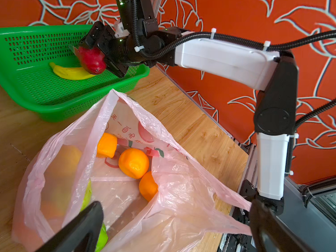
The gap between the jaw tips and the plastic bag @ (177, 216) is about 26 centimetres.
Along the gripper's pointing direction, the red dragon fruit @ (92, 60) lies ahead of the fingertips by 37 centimetres.
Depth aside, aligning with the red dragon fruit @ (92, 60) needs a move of 21 centimetres left and 5 centimetres up.
